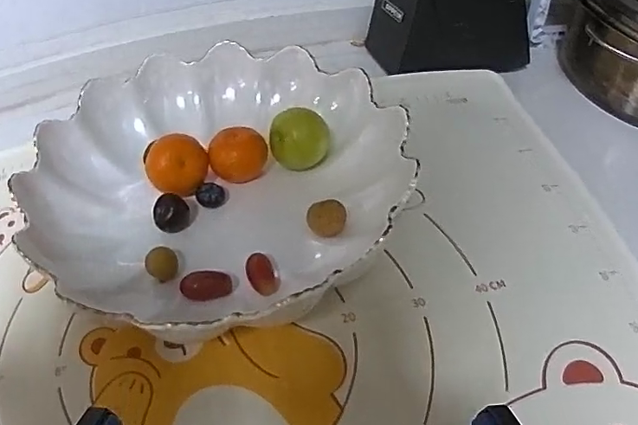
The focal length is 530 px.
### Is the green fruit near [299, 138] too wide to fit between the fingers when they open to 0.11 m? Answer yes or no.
no

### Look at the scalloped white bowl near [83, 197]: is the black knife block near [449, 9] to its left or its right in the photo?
right

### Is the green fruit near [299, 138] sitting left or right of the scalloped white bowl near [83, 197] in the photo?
right

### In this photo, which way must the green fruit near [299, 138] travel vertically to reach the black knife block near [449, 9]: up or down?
up

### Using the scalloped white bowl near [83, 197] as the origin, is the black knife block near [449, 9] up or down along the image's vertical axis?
up

